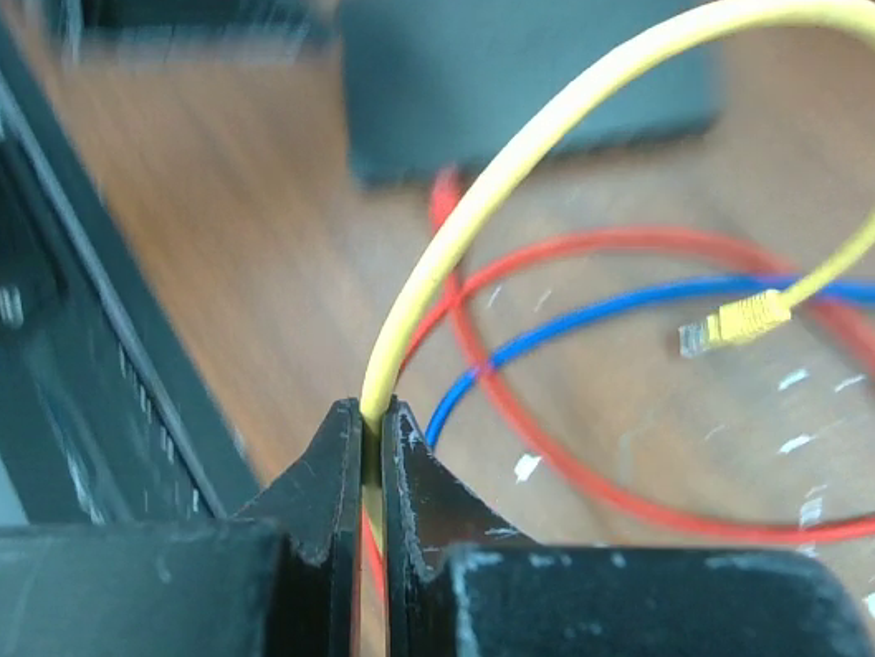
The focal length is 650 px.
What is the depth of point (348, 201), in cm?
33.8
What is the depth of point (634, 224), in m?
0.29
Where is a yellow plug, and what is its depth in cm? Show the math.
Location: (741, 320)
Edges: (727, 305), (739, 343)
Apparent size = √((739 - 727)² + (343 - 305)²) = 40 px
True size ≈ 1.7 cm
Depth = focal length · true size / apparent size = 650 · 1.7 / 40 = 27.6 cm
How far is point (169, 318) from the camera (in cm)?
37.3
